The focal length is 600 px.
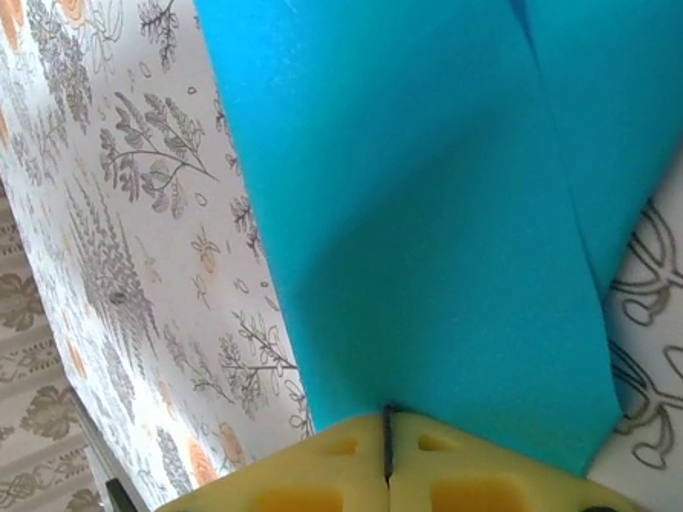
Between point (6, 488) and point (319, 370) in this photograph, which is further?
point (6, 488)

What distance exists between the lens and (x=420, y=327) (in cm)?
8.1

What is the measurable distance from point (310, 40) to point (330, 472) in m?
0.053

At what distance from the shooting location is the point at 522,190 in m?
0.061

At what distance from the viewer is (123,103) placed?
0.177 m

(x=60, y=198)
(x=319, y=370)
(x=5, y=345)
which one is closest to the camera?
(x=319, y=370)

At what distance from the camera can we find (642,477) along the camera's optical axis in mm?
61

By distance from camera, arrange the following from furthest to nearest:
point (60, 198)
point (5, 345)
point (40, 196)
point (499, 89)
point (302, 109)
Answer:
point (5, 345), point (40, 196), point (60, 198), point (302, 109), point (499, 89)

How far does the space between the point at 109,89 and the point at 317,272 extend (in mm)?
128

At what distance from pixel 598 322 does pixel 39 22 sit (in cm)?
25.5

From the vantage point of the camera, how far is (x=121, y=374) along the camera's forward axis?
343mm

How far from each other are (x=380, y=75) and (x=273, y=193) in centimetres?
2.9

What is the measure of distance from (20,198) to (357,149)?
520mm

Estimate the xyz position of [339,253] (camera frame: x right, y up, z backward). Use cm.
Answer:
(0.0, 0.0, -8.6)

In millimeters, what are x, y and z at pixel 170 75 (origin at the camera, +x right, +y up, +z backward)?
(-39, 41, -137)

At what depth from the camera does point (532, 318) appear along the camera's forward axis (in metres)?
0.066

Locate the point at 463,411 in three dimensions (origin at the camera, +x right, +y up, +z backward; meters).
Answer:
(0.017, -0.021, -0.081)

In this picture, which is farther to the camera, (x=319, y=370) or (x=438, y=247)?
(x=319, y=370)

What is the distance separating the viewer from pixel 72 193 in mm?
294

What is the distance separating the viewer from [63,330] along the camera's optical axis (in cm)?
55.6

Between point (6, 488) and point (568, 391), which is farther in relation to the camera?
point (6, 488)

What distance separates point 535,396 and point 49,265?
492mm

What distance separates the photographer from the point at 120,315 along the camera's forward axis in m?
0.286
